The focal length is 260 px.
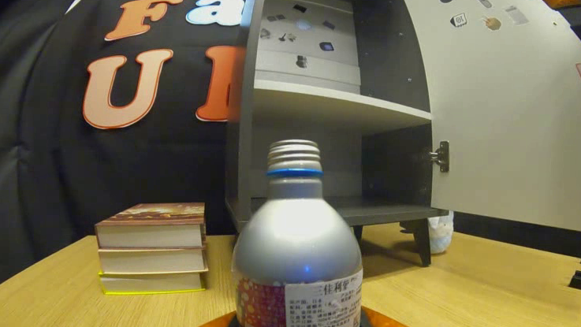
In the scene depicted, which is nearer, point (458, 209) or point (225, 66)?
point (458, 209)

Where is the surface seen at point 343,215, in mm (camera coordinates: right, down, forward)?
(78, 86, 359)

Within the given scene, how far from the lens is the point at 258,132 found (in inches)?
22.91

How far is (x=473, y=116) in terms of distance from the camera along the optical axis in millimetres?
338

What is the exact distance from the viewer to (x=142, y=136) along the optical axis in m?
0.667

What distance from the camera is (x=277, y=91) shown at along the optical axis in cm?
33.0

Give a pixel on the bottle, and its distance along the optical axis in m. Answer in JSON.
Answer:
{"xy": [297, 291], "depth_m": 0.082}

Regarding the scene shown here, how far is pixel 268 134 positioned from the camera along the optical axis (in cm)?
59.0

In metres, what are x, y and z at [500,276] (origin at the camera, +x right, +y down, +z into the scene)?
(0.412, 0.226, 0.315)

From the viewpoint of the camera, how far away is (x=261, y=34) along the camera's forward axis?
25.05 inches

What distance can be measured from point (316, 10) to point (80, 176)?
0.973 m

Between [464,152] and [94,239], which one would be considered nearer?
[464,152]

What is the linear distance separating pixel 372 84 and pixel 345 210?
44.7 centimetres

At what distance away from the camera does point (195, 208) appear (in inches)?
18.42

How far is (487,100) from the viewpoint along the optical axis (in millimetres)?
308

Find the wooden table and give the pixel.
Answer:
(54, 314)

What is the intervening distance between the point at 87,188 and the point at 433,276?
95.8 cm

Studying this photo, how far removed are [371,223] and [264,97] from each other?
268mm
